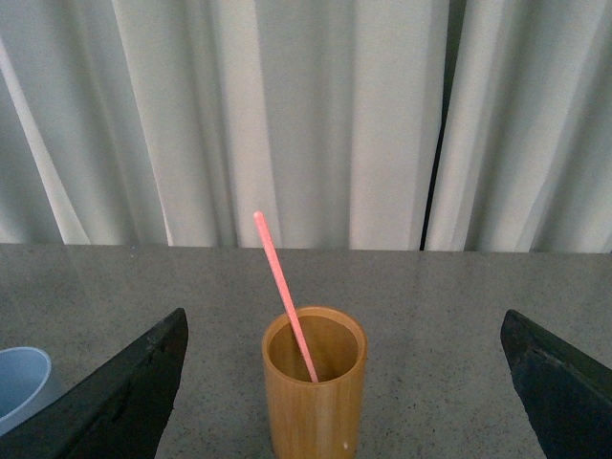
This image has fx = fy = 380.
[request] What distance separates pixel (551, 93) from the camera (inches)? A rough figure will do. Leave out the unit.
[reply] 20
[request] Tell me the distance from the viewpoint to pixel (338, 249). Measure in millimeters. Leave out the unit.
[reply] 650
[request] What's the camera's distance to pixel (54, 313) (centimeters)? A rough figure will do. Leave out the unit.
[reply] 52
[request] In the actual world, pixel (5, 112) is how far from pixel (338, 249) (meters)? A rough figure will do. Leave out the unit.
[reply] 0.56
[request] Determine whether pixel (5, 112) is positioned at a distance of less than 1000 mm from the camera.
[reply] yes
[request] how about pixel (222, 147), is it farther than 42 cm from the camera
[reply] yes
